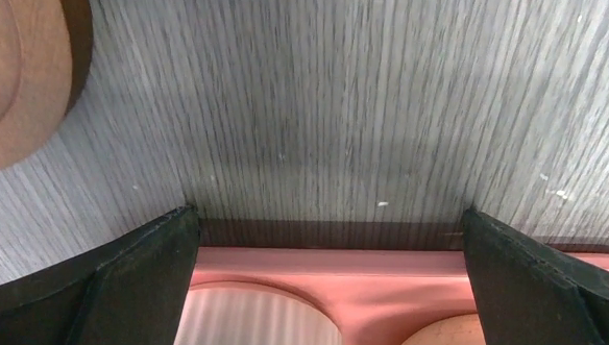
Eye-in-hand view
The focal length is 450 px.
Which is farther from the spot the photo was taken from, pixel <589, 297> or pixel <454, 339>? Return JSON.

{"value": "pixel <454, 339>"}

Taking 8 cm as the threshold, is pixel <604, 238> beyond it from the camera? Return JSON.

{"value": true}

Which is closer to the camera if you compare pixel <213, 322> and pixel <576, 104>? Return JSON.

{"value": "pixel <576, 104>"}

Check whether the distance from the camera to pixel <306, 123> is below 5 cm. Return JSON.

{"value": false}

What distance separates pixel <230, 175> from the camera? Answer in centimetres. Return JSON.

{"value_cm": 13.9}

